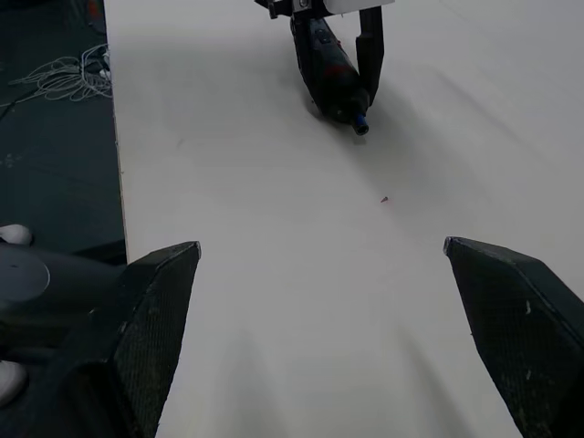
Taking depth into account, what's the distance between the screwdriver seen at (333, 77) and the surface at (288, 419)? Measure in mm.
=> 234 mm
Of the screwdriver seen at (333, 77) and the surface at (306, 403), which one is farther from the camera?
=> the screwdriver seen at (333, 77)
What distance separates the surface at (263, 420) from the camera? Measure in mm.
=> 158 mm
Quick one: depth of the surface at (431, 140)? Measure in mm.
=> 276 mm
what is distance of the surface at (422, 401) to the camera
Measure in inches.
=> 6.4 in
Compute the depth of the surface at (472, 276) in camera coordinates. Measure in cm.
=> 8.9 cm
